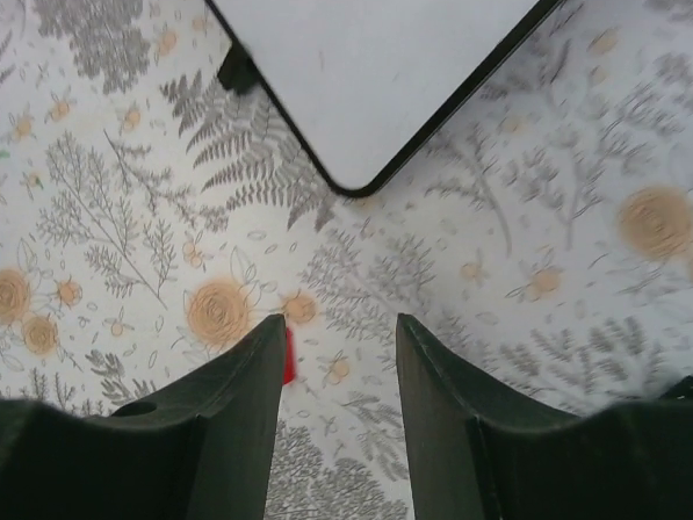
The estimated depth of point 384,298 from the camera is 11 inches.
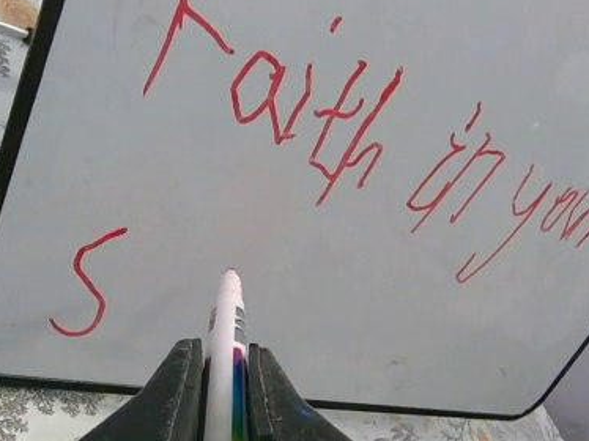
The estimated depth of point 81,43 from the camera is 8 inches.
